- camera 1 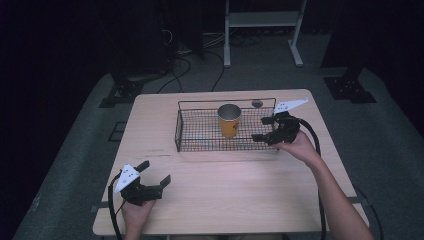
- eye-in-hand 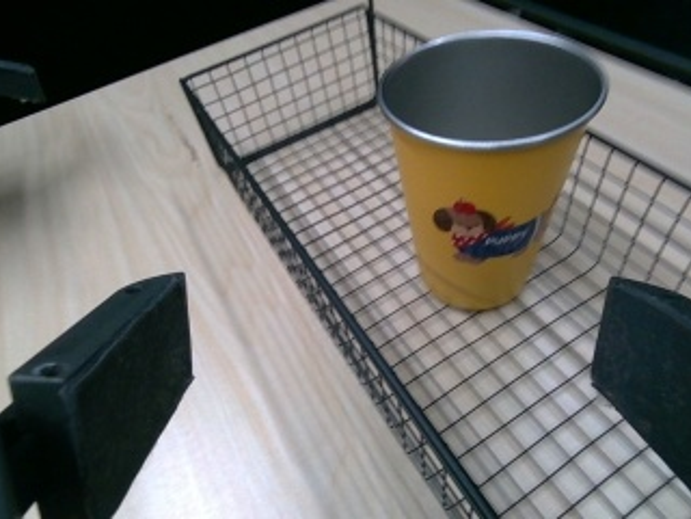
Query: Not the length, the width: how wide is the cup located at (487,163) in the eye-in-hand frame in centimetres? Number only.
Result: 7.2
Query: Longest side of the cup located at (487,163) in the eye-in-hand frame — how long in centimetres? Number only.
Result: 11.0
